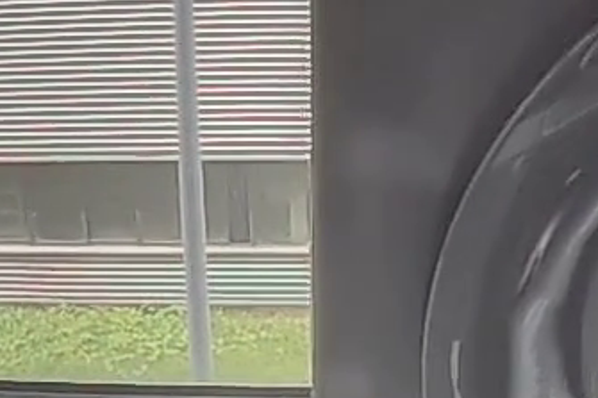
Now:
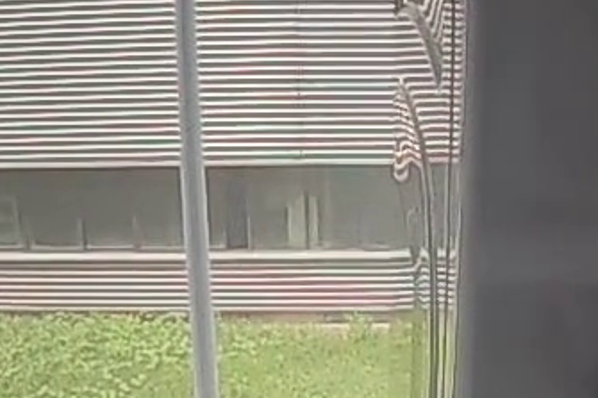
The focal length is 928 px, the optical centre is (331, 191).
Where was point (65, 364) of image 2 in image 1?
[55, 308]
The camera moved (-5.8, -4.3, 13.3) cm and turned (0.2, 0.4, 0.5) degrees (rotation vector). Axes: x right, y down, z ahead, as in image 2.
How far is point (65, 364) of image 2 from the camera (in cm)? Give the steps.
In image 1: (55, 308)
Lens distortion: too large to triangulate
Depth ≈ 108.6 cm
